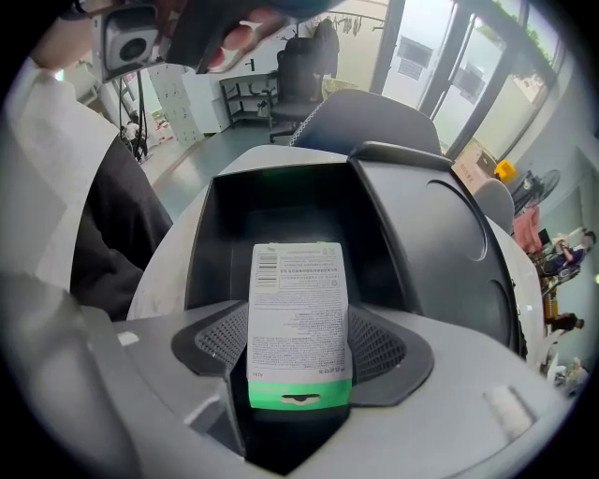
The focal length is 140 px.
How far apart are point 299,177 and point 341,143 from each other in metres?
0.232

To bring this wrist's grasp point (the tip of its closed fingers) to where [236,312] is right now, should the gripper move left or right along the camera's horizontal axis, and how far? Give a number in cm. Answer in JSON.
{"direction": "left", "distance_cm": 3.8}

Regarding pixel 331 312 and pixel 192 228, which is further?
pixel 192 228

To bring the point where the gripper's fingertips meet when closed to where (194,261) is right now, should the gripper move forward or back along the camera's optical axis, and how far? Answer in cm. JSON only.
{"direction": "back", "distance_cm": 3.3}

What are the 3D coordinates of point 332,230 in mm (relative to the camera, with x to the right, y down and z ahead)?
(33, -3, 141)

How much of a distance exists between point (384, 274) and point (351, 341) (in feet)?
0.203

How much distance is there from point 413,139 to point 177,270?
49.3 cm

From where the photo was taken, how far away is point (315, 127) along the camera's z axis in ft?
0.885

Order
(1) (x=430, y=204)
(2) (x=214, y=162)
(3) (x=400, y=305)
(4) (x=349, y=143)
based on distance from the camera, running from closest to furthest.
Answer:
(3) (x=400, y=305)
(1) (x=430, y=204)
(4) (x=349, y=143)
(2) (x=214, y=162)

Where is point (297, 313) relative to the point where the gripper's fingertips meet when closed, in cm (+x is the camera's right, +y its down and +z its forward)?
(0.5, 0.8, -0.6)

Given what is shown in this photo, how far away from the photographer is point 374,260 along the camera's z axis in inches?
3.64

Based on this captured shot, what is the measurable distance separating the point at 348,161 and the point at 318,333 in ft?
0.473

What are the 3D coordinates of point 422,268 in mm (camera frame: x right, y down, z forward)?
(69, 19, 64)

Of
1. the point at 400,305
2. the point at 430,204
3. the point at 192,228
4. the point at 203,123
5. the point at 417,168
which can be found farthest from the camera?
the point at 203,123

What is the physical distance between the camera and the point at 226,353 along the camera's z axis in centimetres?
7.2

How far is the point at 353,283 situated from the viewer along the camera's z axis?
4.59 inches

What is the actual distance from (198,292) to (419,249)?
0.142 m

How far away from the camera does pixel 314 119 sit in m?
0.264

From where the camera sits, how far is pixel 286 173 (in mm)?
117

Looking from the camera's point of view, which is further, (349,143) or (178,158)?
(178,158)

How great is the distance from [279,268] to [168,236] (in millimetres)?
152

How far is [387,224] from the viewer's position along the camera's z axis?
7.9cm

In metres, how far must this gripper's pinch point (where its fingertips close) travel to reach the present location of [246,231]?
0.081

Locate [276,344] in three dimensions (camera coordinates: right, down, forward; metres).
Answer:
(-0.018, 0.087, 0.093)

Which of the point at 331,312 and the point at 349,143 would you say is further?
the point at 349,143

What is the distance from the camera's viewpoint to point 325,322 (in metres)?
0.099

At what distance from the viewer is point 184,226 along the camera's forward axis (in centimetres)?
14.5
